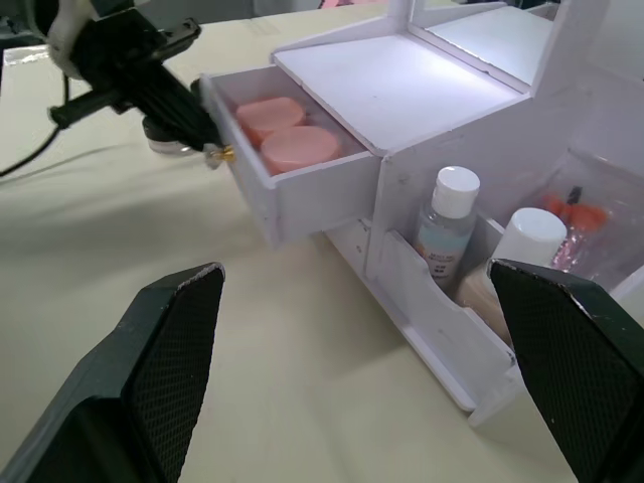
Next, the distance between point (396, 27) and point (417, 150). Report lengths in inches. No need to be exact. 8 inches
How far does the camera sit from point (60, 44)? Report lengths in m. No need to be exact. 0.24 metres
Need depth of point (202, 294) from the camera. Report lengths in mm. 85 millimetres
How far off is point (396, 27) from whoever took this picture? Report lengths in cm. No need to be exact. 35 centimetres
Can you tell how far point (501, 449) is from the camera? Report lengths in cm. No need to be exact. 22 centimetres
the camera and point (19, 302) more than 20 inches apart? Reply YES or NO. NO
